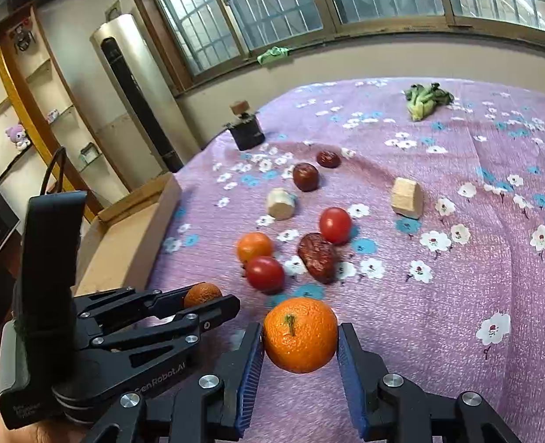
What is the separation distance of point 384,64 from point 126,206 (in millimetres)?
1263

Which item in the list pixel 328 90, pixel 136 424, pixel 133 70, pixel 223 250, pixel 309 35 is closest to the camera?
pixel 136 424

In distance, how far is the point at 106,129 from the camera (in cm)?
184.6

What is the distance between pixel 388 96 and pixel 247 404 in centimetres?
59.3

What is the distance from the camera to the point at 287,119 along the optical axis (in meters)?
0.56

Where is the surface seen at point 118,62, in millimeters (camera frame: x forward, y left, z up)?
(1448, 1109, 1171)

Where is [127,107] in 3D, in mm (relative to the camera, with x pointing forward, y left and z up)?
(1707, 1100, 897)

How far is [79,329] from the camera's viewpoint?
4.73 inches

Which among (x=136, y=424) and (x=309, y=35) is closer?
(x=136, y=424)

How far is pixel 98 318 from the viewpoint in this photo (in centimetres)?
14.8

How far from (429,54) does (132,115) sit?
193.1 centimetres

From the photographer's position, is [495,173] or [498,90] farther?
[498,90]

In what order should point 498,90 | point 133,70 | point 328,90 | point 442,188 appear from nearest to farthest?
1. point 442,188
2. point 498,90
3. point 328,90
4. point 133,70

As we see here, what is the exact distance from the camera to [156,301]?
18.0cm

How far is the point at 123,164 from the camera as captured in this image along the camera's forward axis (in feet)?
6.48

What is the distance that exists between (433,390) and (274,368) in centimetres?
10.7

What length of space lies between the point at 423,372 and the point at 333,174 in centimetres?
24.5

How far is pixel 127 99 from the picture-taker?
164.1 centimetres

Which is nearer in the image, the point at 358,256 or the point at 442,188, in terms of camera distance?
the point at 358,256

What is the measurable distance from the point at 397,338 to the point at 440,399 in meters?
0.10

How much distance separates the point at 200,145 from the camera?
2.23 metres

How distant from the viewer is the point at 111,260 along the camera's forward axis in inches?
14.46

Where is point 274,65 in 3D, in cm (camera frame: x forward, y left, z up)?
(142.5, 0.7, 93.6)
